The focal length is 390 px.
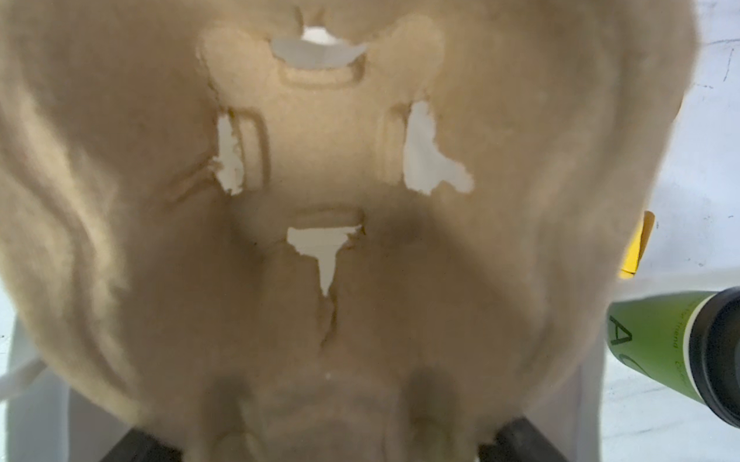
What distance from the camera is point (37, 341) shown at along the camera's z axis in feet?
0.192

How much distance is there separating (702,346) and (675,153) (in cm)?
21.6

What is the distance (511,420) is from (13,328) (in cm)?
38.4

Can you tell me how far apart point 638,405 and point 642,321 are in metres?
0.105

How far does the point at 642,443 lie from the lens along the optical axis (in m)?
0.414

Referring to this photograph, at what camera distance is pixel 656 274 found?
0.424m

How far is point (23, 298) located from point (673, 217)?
0.514 meters

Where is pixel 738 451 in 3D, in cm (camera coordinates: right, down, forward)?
(34.4, 19.1, 43.5)

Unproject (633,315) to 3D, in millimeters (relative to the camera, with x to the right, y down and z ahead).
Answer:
(219, 64, 367)

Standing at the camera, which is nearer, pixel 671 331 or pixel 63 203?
pixel 63 203

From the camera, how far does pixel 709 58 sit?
445mm

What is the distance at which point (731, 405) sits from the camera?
0.298 metres

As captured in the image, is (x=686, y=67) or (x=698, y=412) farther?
(x=698, y=412)

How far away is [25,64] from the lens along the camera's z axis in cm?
4.5

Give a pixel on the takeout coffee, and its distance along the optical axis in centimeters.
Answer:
[665, 338], 33.0 centimeters

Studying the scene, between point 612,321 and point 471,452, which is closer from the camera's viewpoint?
point 471,452

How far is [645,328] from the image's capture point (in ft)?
1.152

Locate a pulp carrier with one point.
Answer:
(319,157)

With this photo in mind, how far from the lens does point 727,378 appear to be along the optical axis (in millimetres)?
292
